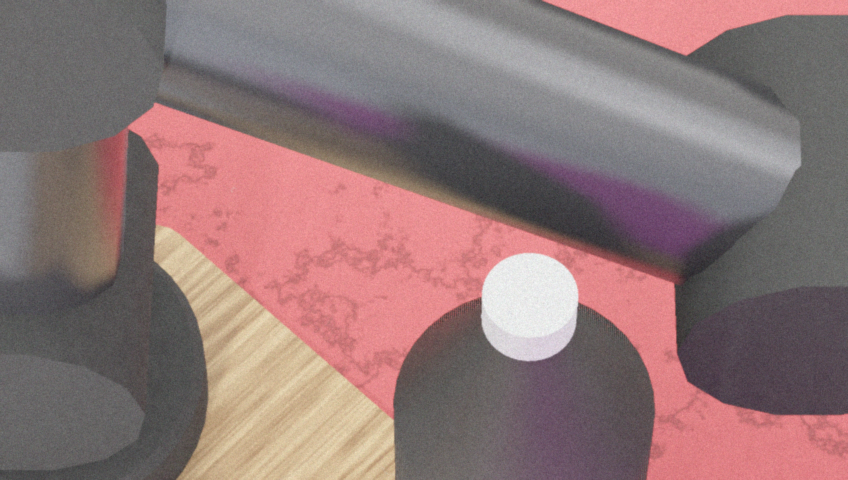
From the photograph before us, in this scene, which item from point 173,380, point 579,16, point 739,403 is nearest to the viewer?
point 579,16

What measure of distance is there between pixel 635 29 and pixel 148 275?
293 millimetres

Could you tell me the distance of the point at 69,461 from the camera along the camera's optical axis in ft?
4.056

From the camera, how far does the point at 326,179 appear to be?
1.368 m

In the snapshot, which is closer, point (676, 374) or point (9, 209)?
point (9, 209)

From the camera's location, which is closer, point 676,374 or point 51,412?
point 51,412

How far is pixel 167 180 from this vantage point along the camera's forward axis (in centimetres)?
136.8

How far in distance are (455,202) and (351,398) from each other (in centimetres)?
25.6

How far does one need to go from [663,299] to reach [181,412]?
0.215m

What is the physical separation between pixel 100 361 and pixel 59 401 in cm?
2.9

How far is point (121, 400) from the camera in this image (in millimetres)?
1189

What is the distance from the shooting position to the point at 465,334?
101.7cm

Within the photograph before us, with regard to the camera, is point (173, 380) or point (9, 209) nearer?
point (9, 209)

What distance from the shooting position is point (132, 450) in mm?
1264

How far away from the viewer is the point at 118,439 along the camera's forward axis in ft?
3.997

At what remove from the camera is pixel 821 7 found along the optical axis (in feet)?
4.627

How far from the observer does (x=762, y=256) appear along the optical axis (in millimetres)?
1082

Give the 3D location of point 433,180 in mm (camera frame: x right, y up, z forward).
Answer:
(3, 20, 1057)

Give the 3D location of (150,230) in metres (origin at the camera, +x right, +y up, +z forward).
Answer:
(-0.107, 0.004, 1.231)

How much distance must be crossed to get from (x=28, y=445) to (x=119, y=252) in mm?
92

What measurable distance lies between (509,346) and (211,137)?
417 mm

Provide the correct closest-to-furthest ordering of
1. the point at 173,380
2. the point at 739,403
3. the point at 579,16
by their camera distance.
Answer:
the point at 579,16 → the point at 739,403 → the point at 173,380

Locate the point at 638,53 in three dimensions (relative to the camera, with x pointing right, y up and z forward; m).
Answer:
(0.074, 0.064, 1.079)
